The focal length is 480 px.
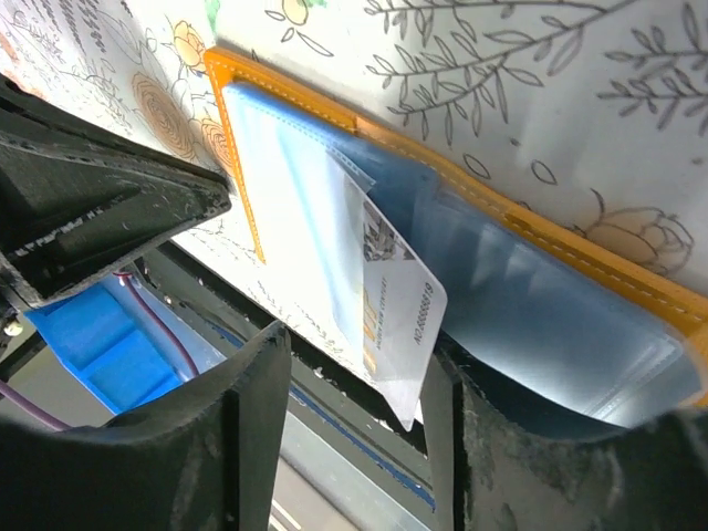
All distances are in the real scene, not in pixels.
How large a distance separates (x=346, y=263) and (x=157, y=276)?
0.30m

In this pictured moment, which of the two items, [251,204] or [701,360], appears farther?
[251,204]

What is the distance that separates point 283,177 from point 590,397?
0.362 ft

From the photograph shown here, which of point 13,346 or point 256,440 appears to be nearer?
point 256,440

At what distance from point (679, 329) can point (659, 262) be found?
0.59 inches

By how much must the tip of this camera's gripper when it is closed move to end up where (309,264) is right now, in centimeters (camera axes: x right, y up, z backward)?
(-1.8, 2.0, -4.3)

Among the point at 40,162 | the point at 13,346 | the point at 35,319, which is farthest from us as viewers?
the point at 13,346

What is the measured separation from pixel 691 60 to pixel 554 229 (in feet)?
0.13

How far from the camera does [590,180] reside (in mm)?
91

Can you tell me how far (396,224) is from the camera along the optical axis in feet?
0.42

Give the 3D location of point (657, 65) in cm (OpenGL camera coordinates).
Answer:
(4.6, 3.0, -7.2)

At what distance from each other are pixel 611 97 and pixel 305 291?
15.7cm

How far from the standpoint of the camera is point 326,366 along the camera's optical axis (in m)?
0.28

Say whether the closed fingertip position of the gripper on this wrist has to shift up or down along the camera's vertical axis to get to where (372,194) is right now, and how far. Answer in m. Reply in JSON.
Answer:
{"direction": "up", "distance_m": 0.039}

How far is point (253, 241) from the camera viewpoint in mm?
223

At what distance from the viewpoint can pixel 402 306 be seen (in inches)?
5.12

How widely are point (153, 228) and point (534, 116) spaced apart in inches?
6.02

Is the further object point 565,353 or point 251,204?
point 251,204

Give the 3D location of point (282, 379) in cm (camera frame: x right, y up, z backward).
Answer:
(-2.0, -3.2, -13.5)

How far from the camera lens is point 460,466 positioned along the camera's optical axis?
9.0cm

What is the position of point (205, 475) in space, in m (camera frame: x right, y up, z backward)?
(-0.022, -0.031, -0.069)

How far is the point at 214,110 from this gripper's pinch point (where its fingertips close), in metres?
0.09

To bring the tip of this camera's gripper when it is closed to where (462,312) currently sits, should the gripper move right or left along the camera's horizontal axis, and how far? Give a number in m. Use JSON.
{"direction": "right", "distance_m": 0.031}

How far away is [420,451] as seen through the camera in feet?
0.83

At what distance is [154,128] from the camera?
0.22m

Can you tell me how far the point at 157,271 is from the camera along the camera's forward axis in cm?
40.7

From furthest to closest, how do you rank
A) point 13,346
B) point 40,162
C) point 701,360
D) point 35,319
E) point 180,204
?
1. point 13,346
2. point 35,319
3. point 180,204
4. point 40,162
5. point 701,360
